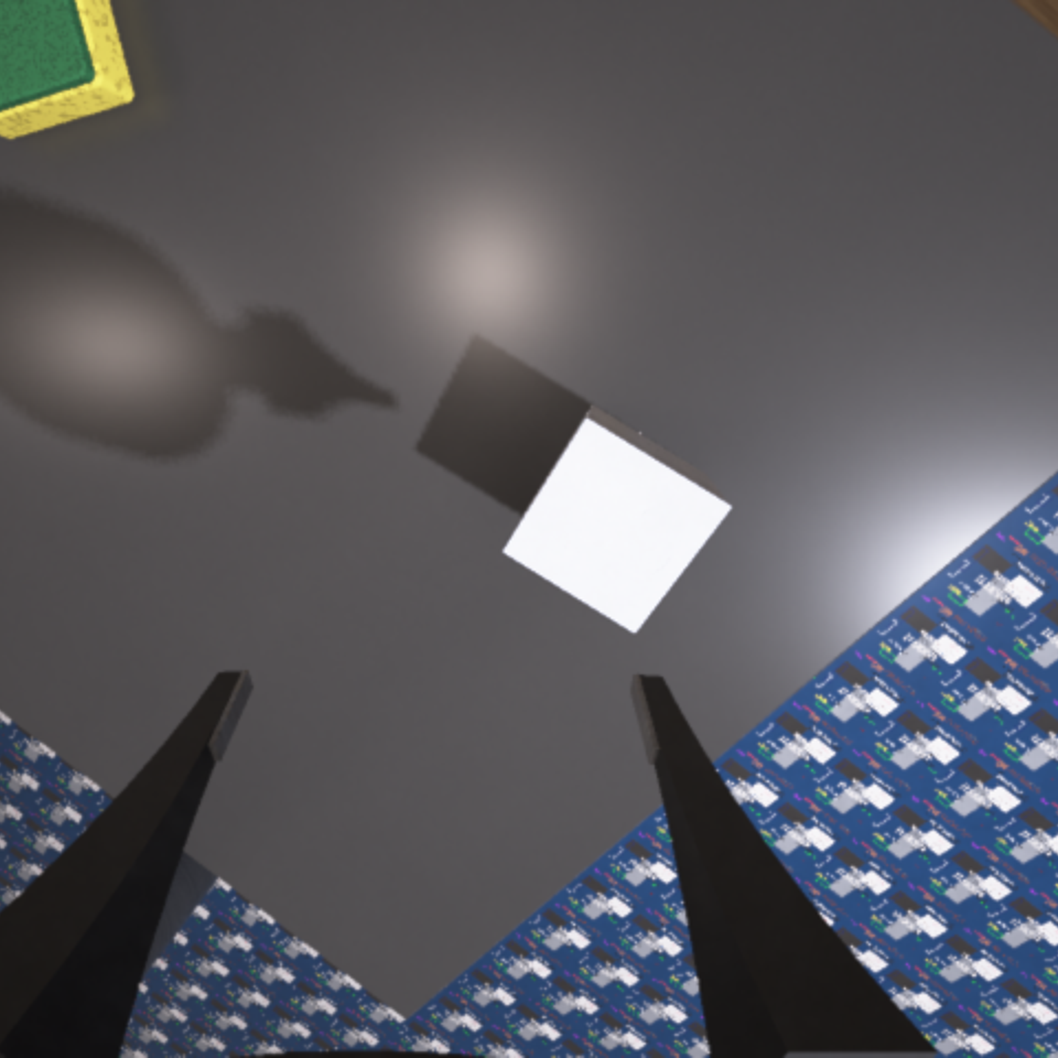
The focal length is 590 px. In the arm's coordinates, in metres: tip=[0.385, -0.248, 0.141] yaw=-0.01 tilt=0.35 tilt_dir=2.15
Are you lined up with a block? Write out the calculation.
Block: at (618, 519)
Going straight down, the gripper lands at: (519, 533)
Offset right in the picture ≈ 0.040 m
Offset up in the picture ≈ 0.023 m
Picture right, in the arm's axes = (cos(yaw), sin(yaw)) = (cos(-0.01), sin(-0.01)) = (1.000, -0.010)
Picture up, in the arm's axes = (-sin(yaw), cos(yaw)) = (0.010, 1.000)
Move = offset right × picture right + offset up × picture up = 0.040 × (1.000, -0.010) + 0.023 × (0.010, 1.000) = (0.040, 0.023) m
Target = tip + move = (0.385, -0.248) + (0.040, 0.023) = (0.425, -0.225) m
Distance to move = √(0.040² + 0.023²) = 0.046 m
Lined up (within 0.02 m)? 0.046 ≥ 0.02, so no
